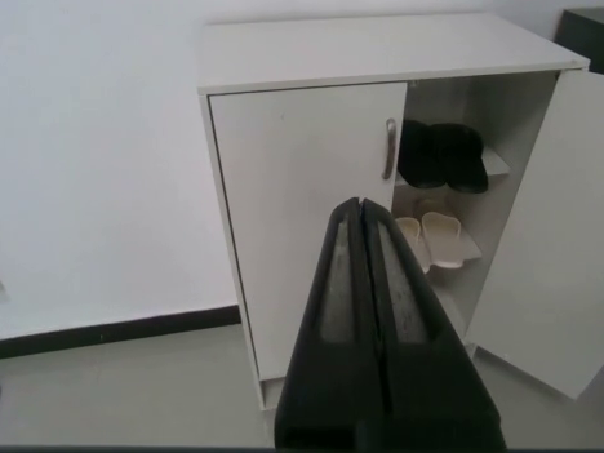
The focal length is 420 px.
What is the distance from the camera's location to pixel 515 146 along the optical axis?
663 mm

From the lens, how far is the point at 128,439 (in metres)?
0.87

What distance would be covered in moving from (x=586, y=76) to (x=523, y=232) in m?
0.26

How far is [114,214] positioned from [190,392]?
0.43 m

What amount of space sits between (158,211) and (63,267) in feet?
0.82

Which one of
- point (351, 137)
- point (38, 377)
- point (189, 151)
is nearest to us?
point (351, 137)

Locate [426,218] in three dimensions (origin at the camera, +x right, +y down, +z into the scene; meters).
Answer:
(0.253, -0.016, 0.852)

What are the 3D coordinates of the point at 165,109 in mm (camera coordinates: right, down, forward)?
(-230, -199, 737)

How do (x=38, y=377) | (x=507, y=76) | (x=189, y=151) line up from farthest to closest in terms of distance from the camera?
(x=38, y=377) → (x=189, y=151) → (x=507, y=76)

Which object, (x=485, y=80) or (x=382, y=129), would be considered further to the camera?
(x=485, y=80)

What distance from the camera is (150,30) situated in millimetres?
664

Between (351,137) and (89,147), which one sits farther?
(89,147)

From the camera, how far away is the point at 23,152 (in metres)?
0.75

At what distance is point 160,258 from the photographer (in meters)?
0.94

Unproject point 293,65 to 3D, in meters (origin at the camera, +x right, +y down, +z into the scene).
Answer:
(-0.009, -0.188, 0.498)

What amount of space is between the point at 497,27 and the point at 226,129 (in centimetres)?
44.7

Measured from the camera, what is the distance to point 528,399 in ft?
3.12

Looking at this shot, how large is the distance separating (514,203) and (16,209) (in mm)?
881

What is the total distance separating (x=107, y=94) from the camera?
28.07 inches

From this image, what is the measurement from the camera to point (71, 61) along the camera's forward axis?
2.210ft

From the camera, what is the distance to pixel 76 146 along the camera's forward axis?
2.486 feet

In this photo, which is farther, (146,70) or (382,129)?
(146,70)

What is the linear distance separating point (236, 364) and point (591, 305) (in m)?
0.75
